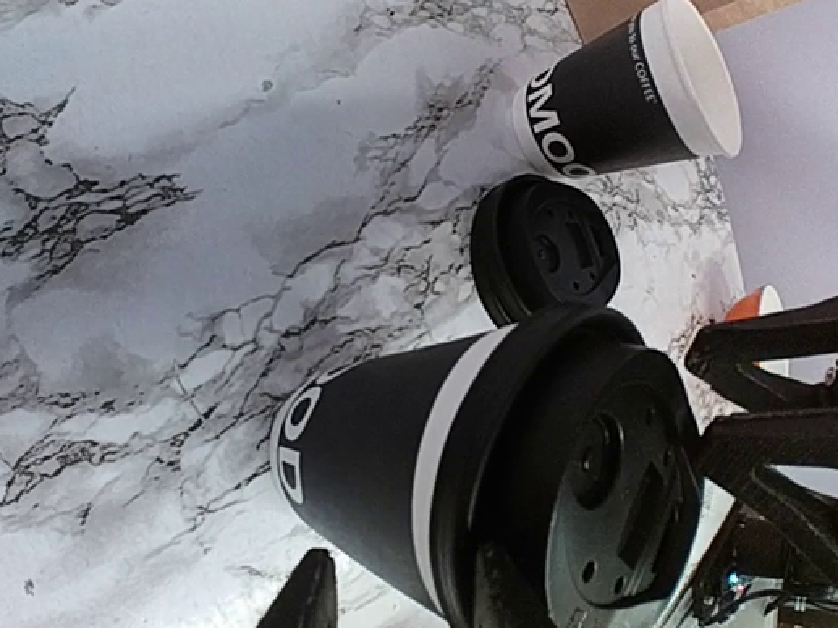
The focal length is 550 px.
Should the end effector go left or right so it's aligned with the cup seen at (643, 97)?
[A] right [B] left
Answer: [A] right
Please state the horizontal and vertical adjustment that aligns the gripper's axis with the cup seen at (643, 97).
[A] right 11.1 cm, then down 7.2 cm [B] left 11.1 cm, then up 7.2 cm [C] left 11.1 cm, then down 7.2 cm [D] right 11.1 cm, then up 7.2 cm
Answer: [D] right 11.1 cm, then up 7.2 cm
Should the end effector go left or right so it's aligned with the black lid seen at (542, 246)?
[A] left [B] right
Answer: [B] right
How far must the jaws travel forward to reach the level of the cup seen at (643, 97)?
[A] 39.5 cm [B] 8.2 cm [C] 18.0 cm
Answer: [C] 18.0 cm
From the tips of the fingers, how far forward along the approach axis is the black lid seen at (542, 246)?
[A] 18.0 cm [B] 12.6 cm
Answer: [A] 18.0 cm
